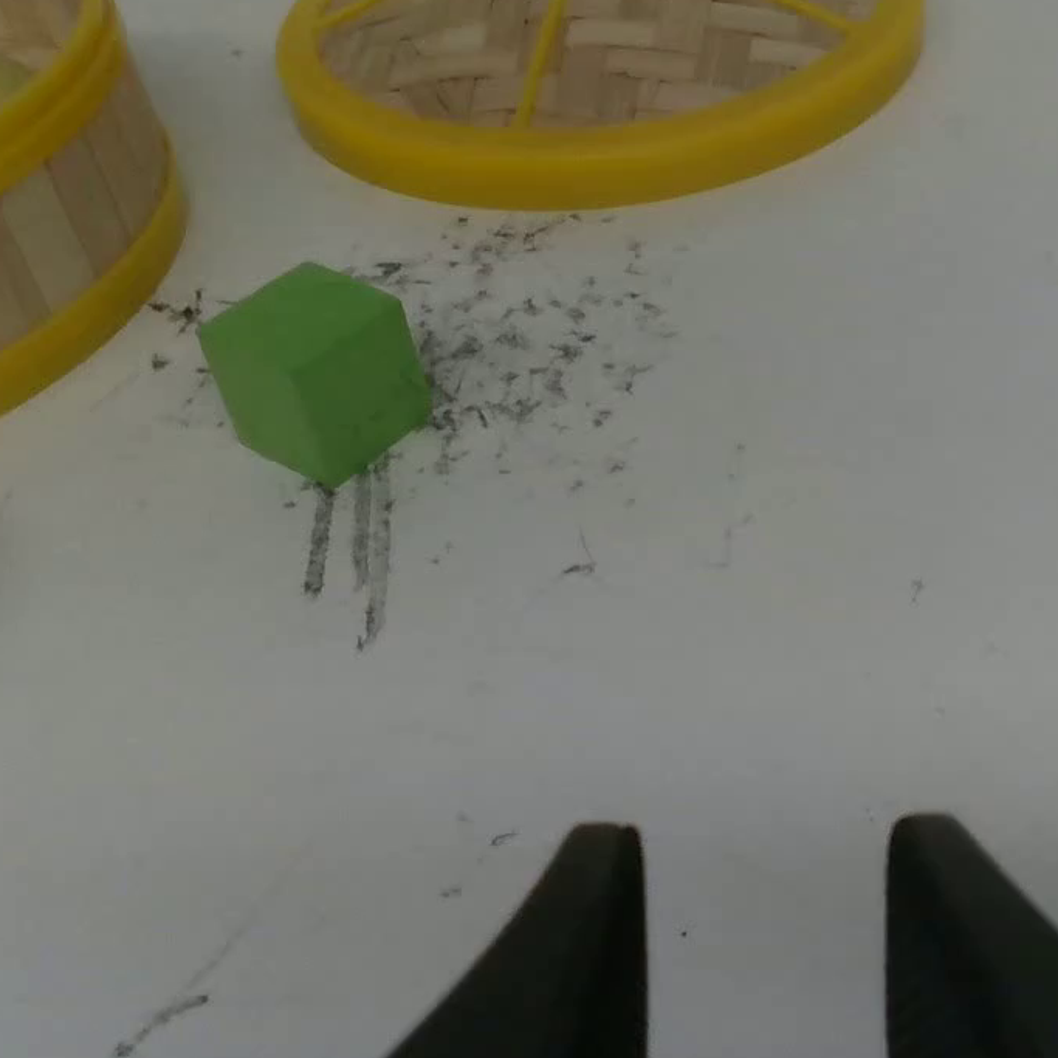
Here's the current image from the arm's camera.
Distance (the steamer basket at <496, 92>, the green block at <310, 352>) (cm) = 15.3
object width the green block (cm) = 4.9
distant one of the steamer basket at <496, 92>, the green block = steamer basket
